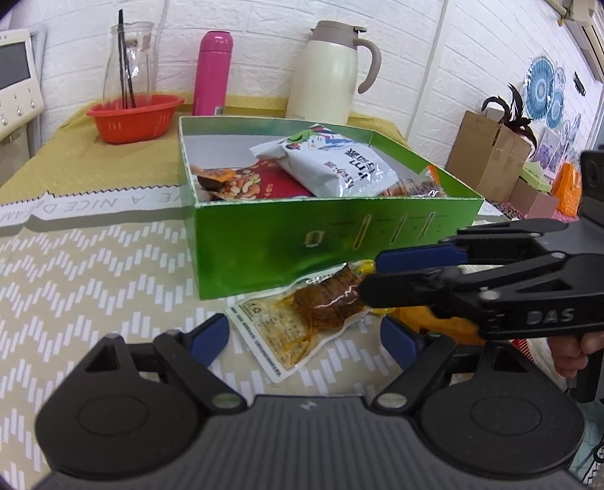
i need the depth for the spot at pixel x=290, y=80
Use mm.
roughly 547 millimeters
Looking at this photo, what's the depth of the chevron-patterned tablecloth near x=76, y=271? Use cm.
roughly 15.3 centimeters
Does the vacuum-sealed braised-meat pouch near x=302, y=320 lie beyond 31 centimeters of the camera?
no
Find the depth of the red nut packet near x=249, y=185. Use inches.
roughly 8.7 inches
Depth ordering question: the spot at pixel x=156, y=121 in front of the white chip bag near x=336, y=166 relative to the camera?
no
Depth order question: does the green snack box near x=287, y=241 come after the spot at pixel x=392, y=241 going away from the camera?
no
